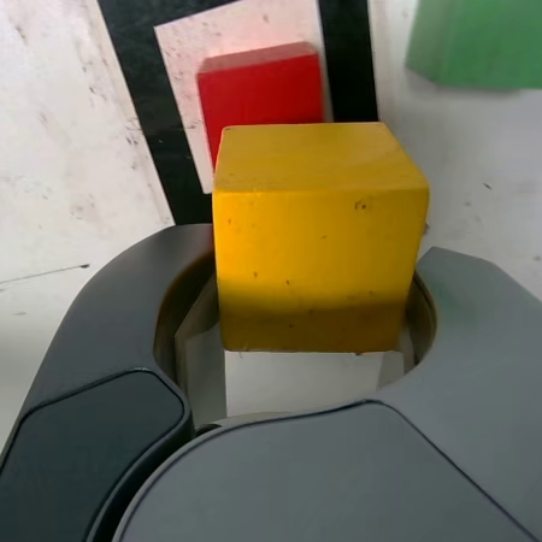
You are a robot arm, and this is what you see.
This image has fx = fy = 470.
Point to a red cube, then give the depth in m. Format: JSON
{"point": [260, 88], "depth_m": 0.16}
